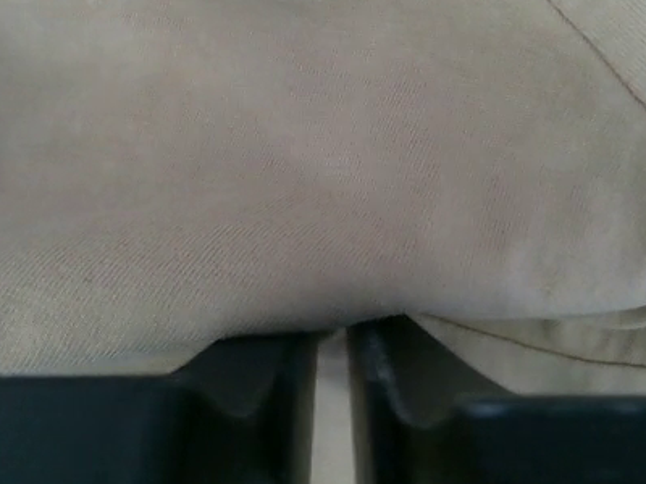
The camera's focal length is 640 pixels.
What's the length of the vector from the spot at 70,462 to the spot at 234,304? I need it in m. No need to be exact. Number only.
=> 0.07
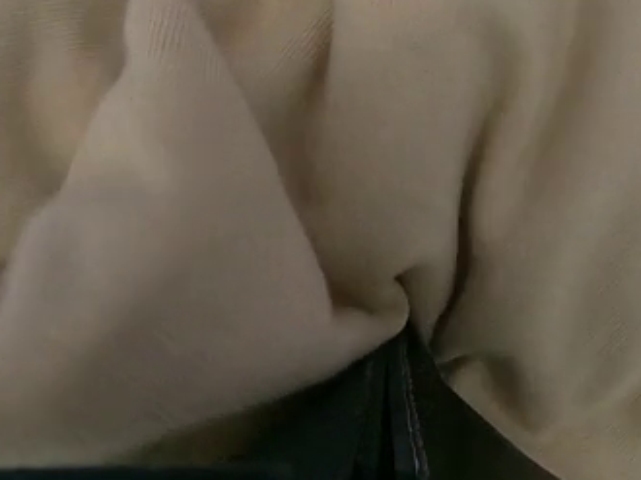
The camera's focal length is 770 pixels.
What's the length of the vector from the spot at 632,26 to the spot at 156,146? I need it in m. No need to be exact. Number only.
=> 0.08
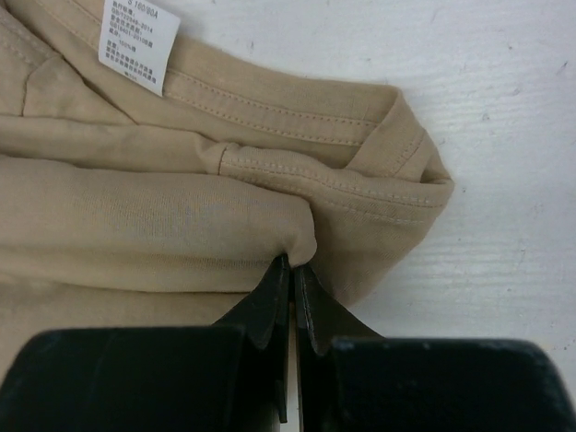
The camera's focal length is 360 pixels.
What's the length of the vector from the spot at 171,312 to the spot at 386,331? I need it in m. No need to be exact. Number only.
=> 0.09
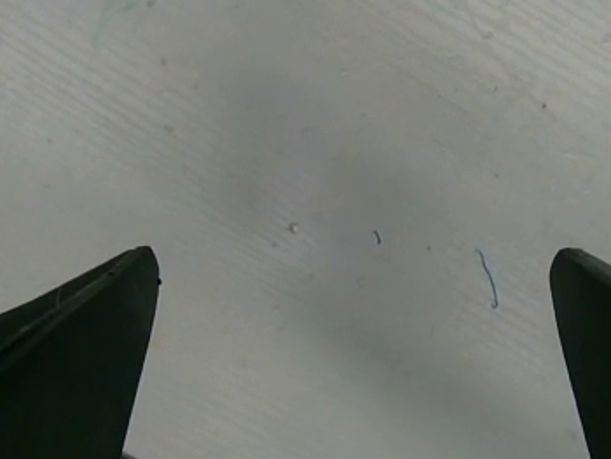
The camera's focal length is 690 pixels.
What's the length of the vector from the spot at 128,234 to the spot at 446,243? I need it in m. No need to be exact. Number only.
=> 0.12
